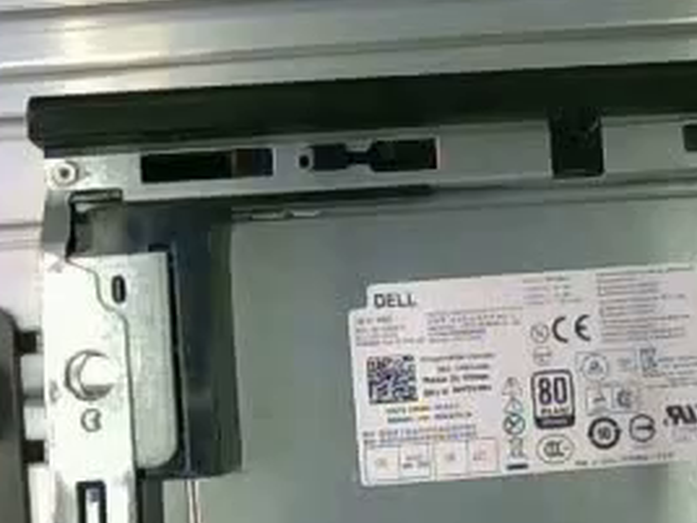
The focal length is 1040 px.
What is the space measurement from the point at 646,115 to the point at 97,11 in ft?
0.81

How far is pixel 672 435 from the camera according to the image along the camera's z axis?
0.22m

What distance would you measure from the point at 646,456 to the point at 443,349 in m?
0.05

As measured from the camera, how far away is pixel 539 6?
39.7 cm

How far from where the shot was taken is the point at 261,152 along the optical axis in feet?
0.71

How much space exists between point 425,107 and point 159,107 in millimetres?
53

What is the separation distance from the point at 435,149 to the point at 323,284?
3.7cm

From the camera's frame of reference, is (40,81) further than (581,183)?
Yes

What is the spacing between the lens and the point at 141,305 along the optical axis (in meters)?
0.21

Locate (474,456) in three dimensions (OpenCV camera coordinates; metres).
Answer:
(0.027, 0.042, 0.216)

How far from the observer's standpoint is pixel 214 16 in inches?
15.61

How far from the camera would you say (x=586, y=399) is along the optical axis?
8.57 inches

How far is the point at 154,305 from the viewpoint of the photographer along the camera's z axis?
0.682 ft

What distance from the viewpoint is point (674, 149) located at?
0.22 m

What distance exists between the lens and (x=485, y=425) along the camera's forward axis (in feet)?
0.71

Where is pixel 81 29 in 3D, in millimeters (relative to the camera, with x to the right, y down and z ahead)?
(-99, -85, 396)

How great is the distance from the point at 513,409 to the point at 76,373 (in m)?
0.09

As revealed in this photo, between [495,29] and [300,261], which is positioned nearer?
[300,261]

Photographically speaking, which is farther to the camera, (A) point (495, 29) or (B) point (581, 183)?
(A) point (495, 29)

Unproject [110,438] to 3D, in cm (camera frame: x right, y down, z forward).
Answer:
(-4.7, 3.5, 20.3)

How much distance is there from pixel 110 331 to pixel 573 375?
3.80 inches
